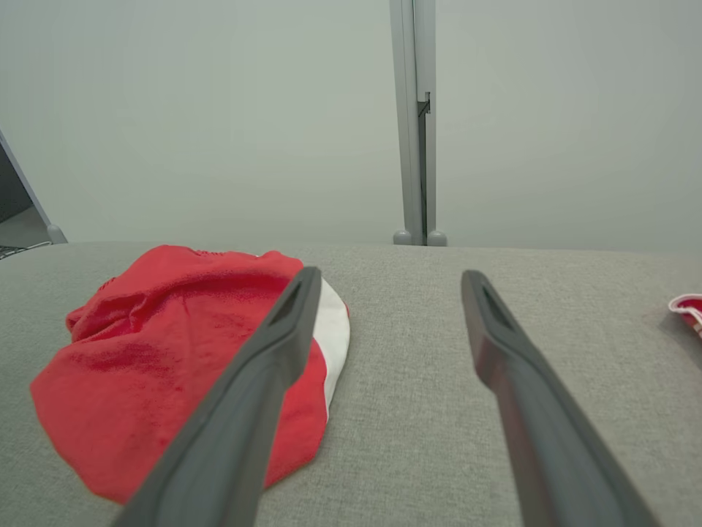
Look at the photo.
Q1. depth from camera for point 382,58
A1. About 58.7 centimetres

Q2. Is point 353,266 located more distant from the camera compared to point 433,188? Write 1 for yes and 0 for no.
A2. 0

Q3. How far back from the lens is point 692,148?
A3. About 50.1 centimetres

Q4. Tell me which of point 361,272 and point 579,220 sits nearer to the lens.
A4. Point 361,272

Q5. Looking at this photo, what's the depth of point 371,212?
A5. About 74.0 centimetres

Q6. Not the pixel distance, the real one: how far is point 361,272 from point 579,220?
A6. About 47.9 centimetres

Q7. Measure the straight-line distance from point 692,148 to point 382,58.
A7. About 52.7 centimetres

